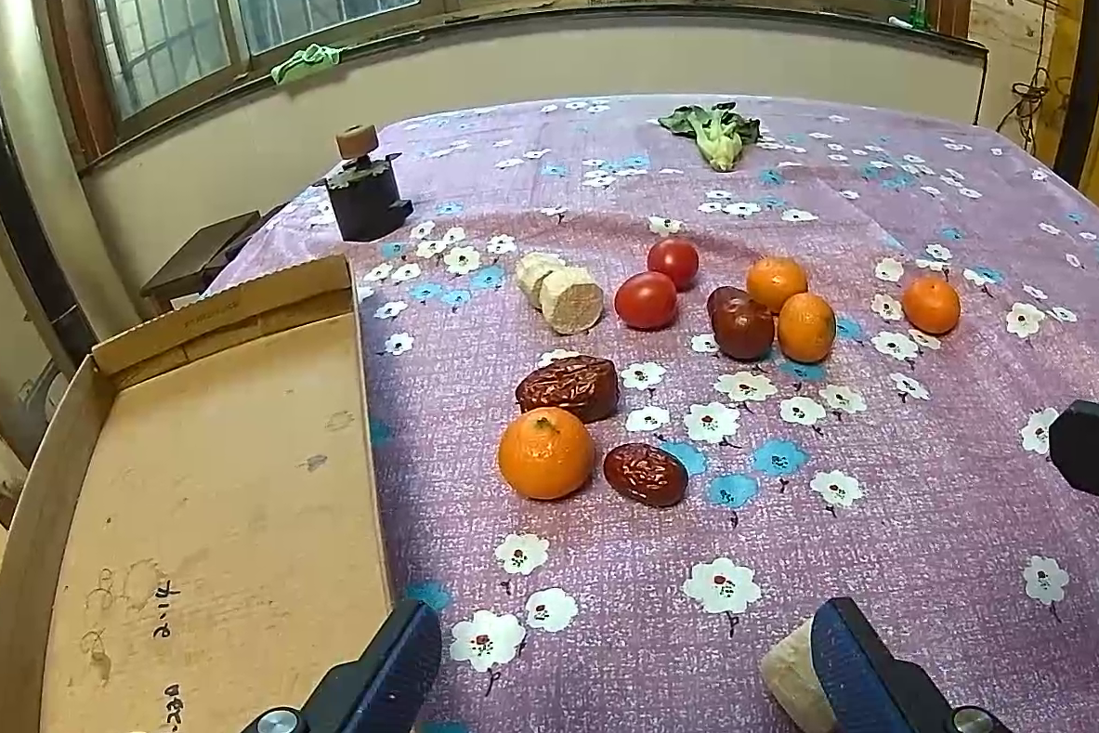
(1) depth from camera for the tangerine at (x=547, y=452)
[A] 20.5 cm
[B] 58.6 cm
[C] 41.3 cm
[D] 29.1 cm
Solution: [A]
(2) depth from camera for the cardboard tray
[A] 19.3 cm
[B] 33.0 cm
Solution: [A]
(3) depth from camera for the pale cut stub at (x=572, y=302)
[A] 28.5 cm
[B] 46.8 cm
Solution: [A]
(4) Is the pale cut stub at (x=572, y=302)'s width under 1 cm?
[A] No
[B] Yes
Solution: [A]
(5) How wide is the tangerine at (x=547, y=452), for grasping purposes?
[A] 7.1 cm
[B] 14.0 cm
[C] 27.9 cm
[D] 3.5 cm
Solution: [D]
